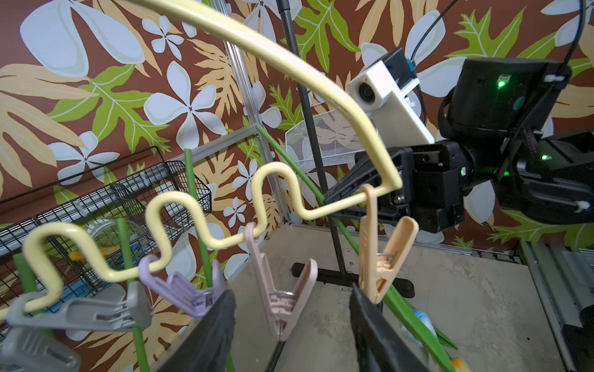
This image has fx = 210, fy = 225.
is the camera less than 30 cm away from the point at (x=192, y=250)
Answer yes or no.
no
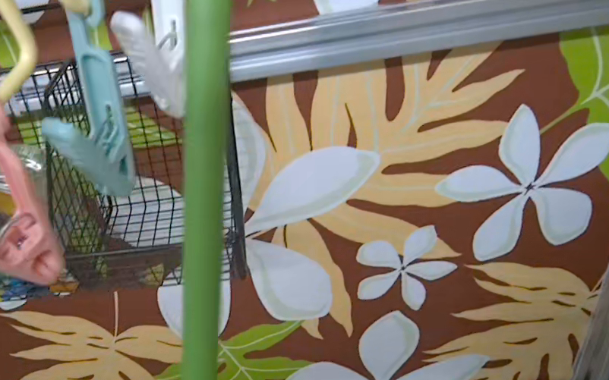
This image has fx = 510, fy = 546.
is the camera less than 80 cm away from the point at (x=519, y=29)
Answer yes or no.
yes
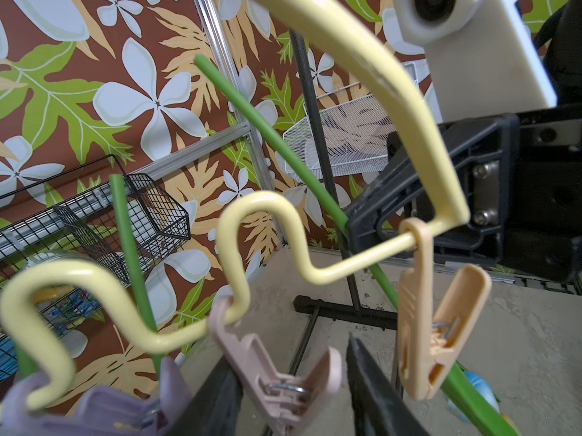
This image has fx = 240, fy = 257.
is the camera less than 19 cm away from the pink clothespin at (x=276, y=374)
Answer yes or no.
yes
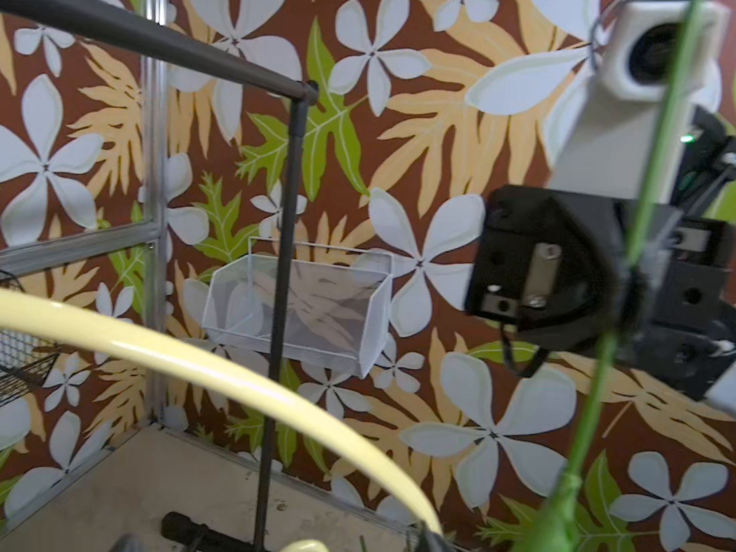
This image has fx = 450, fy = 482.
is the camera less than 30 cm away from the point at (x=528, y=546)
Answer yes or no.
yes
